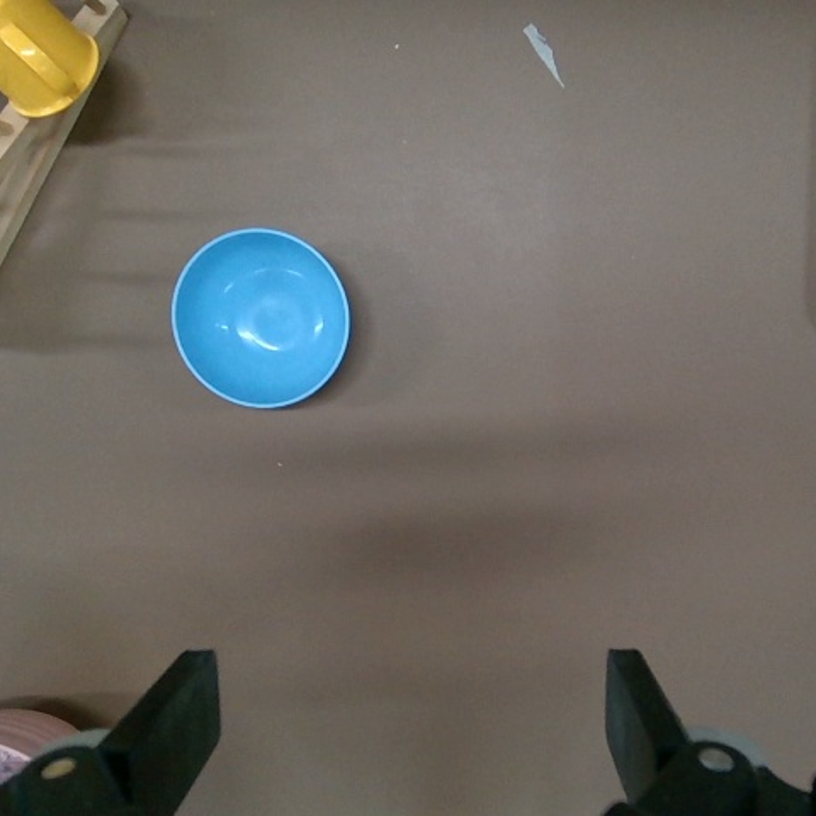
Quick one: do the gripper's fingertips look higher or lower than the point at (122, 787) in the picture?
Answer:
higher
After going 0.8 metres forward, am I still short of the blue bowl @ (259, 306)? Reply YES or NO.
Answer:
NO
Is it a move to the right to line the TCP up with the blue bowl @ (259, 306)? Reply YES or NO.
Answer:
NO
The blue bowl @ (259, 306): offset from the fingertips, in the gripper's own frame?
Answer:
0.148 metres left, 0.117 metres up, 0.375 metres forward
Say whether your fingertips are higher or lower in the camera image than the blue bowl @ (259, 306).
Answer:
lower
